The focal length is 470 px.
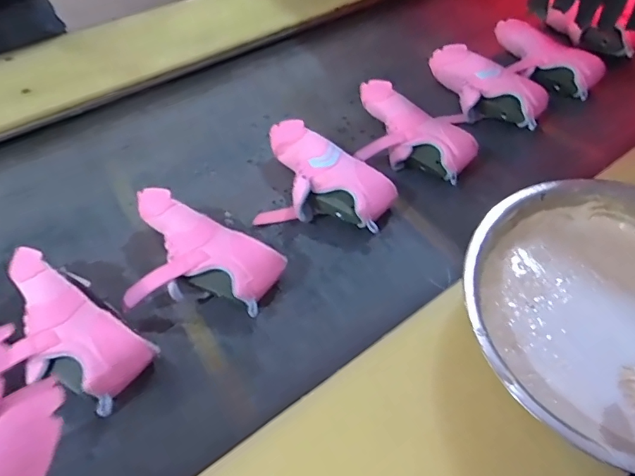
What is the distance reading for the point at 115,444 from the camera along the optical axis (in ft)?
2.00

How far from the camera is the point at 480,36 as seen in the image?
1.11 meters

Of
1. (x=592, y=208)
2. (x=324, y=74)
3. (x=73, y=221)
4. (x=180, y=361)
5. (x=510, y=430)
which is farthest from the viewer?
(x=324, y=74)

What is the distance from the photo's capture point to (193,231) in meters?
0.69

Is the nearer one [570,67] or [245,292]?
[245,292]

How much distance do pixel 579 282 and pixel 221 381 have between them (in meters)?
0.47

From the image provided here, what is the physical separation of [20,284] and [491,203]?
674mm

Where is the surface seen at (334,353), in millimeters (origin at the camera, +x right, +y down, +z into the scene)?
(27, 149, 628)

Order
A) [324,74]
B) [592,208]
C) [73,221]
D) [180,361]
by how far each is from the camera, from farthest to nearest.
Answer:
[324,74], [73,221], [180,361], [592,208]

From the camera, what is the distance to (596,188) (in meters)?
0.56

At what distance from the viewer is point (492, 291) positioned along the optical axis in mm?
535

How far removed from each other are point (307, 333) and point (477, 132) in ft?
1.72

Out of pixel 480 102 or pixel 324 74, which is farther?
pixel 324 74

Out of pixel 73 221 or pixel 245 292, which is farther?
pixel 73 221

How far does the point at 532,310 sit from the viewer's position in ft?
1.73

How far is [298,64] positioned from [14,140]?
1.927 ft

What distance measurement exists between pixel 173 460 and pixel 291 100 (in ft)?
2.25

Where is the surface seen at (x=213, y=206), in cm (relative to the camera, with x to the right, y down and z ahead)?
(-16.9, -5.6, 81.8)

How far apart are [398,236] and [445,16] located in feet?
2.51

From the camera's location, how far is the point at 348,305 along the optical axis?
660 millimetres

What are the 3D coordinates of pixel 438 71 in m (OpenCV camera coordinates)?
(0.263, -0.362, 0.955)

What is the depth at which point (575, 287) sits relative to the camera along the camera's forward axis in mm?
540

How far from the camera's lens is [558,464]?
1.610ft
